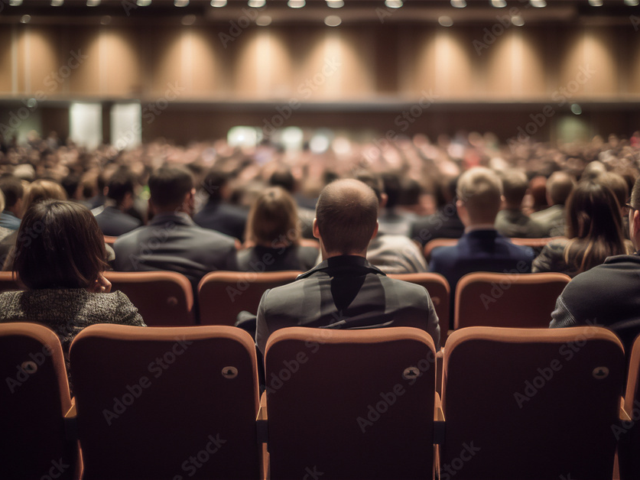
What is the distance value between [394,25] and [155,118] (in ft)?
24.3

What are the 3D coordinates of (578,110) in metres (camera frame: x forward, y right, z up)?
(15.88, 7.69, 3.86)

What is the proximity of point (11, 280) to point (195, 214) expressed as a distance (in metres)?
2.68

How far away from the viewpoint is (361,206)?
1924 millimetres

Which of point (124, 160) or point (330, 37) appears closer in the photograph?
point (124, 160)

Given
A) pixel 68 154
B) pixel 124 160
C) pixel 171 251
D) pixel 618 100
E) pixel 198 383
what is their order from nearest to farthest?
pixel 198 383 → pixel 171 251 → pixel 124 160 → pixel 68 154 → pixel 618 100

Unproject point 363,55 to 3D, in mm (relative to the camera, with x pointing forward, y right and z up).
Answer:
(14824, 1197, 5051)

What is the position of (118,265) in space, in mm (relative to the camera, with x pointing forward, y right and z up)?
(3145, -1149, -146)

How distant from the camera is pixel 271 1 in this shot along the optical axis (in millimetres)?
13196

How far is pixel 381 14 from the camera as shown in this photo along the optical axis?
14.2m

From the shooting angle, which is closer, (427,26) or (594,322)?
(594,322)

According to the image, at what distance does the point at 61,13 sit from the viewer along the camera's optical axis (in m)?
14.0

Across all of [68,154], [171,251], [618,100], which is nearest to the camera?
[171,251]

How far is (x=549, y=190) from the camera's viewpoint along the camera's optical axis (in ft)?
15.2

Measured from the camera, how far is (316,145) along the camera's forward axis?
54.8 ft

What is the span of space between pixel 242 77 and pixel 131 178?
37.2 ft

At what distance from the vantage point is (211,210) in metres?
4.83

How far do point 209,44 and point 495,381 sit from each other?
15.1 m

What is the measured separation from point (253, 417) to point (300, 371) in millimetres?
221

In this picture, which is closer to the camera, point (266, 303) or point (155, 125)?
point (266, 303)

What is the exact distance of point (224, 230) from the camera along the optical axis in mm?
4770

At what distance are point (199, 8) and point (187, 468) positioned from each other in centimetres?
1404

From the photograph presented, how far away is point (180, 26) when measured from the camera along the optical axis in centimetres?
1501
